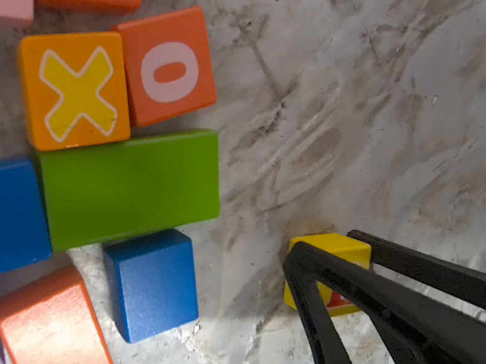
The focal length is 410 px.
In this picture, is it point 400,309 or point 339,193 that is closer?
point 400,309

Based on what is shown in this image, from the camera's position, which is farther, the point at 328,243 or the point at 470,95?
the point at 470,95

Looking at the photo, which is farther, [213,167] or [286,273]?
[286,273]

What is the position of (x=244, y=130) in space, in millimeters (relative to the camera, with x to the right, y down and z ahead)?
(-2, -18, 165)

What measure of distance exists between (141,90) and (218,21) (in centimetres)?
4.5

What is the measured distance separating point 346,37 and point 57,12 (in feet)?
0.39

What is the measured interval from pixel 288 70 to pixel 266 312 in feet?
0.32

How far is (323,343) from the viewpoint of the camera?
16.3cm

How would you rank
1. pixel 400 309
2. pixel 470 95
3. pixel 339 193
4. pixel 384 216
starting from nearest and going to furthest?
pixel 400 309
pixel 339 193
pixel 384 216
pixel 470 95

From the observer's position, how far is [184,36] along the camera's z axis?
12.8 centimetres

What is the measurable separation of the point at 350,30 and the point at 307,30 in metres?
0.02

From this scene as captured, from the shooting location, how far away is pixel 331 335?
6.50 inches

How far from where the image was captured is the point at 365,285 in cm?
15.0

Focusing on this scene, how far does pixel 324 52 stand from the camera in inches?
7.17

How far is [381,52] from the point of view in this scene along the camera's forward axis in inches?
7.91

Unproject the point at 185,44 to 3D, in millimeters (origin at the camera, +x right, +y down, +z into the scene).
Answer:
(-19, -40, 128)

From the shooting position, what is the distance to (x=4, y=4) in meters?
0.10

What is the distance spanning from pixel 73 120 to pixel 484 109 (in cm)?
22.2

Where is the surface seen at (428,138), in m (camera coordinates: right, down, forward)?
(0.086, -0.019, 0.231)

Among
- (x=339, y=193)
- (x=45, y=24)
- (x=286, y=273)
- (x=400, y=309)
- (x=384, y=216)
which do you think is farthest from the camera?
(x=384, y=216)

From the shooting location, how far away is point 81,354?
0.12 m

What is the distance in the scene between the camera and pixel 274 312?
0.19 metres

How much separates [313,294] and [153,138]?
8.9 centimetres
